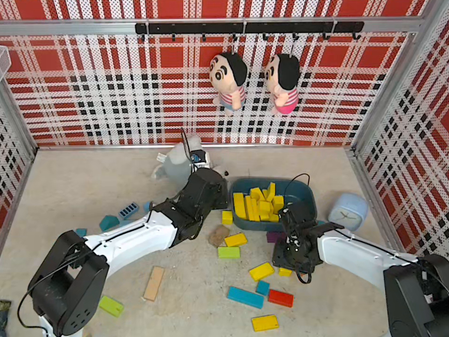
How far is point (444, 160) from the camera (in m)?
0.875
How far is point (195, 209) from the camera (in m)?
0.686
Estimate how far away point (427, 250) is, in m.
0.940
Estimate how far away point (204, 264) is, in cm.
95.2
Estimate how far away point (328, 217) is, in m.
1.020
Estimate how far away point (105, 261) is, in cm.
50.1
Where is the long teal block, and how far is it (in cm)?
(240, 295), 89.2 cm
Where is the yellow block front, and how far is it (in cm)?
(266, 323), 84.6 cm
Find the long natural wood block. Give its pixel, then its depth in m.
(151, 293), 0.892 m
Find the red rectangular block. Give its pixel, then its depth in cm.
(285, 300), 88.6 cm
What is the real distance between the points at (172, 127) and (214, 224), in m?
0.410
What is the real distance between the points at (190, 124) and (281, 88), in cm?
37.2
